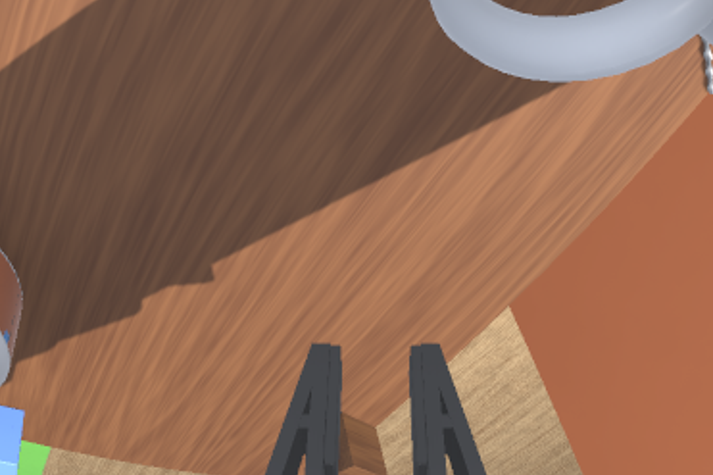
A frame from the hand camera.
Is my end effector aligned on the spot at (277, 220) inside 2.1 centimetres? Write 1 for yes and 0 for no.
0
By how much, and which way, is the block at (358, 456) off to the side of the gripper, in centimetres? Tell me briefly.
It comes to 0.9 centimetres to the left.
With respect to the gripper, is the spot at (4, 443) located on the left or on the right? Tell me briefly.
Left.
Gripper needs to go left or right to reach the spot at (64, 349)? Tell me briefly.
Left!
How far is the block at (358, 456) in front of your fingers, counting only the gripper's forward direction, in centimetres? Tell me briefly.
It's 6.1 centimetres.
